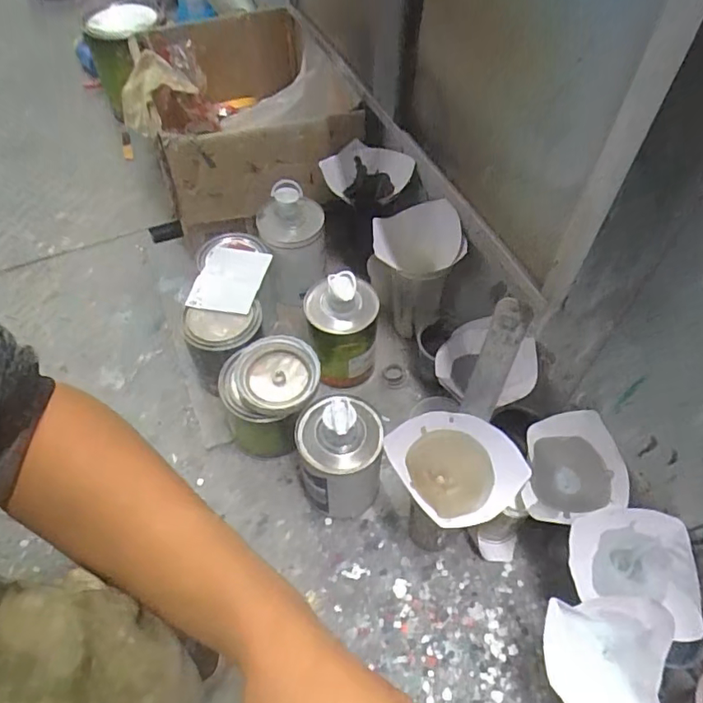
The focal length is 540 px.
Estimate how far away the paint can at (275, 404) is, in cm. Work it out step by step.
Edges: (269, 336), (268, 458)
True span ≈ 15.7 cm
Span in pixels = √((269 − 268)² + (458 − 336)²) = 122 px
Distance from the camera = focal length × true span / span in pixels = 540 × 15.7 / 122 = 69.5 cm
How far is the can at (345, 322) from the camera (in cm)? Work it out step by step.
Edges: (333, 273), (361, 383)
True span ≈ 15.6 cm
Span in pixels = √((361 − 333)² + (383 − 273)²) = 114 px
Distance from the camera = focal length × true span / span in pixels = 540 × 15.6 / 114 = 73.9 cm
